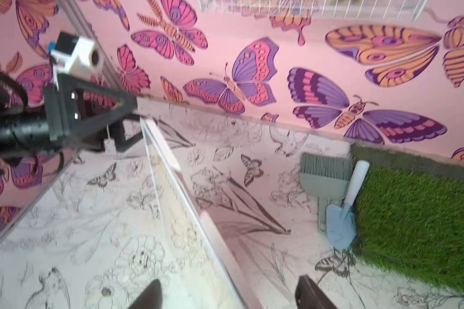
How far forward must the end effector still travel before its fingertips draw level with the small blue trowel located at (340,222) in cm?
28.3 cm.
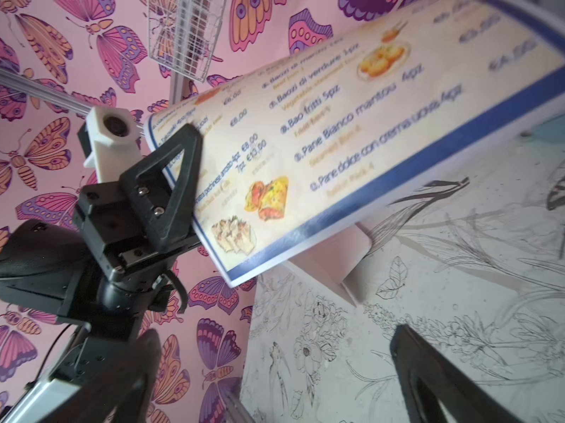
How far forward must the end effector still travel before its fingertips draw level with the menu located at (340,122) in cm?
7.6 cm.
